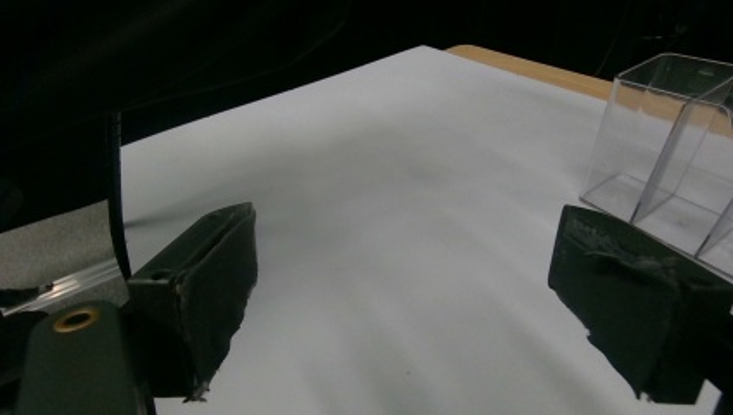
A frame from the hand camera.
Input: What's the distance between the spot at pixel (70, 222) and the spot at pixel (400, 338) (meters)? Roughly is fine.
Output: The actual distance between the spot at pixel (70, 222) and the spot at pixel (400, 338) is close to 1.94 meters.
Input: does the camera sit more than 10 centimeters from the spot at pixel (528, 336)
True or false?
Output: true
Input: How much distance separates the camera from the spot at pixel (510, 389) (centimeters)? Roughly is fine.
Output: The camera sees the spot at pixel (510, 389) at a depth of 20 centimeters.
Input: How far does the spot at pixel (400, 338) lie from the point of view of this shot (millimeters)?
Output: The camera sees the spot at pixel (400, 338) at a depth of 230 millimeters.
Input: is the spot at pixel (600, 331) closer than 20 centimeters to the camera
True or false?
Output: true
